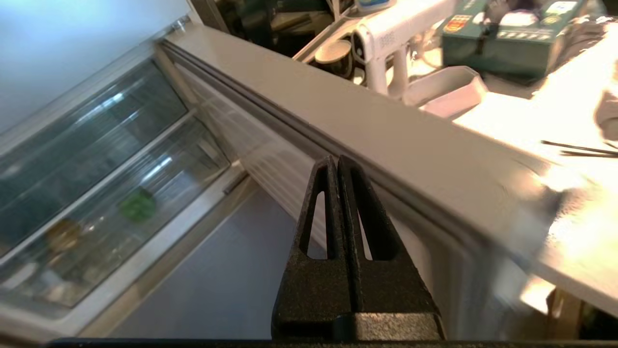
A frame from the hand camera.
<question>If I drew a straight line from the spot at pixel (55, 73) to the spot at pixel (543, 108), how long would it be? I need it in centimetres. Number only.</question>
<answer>83.3</answer>
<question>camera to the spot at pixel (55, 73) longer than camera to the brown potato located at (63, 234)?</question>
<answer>No</answer>
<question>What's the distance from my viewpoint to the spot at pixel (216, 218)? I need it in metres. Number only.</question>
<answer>0.766</answer>
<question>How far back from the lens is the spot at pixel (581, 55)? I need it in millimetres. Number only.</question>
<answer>665</answer>
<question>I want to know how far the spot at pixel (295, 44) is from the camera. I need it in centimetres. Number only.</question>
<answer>100.5</answer>
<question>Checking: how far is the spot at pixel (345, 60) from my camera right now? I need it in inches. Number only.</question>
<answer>30.3</answer>
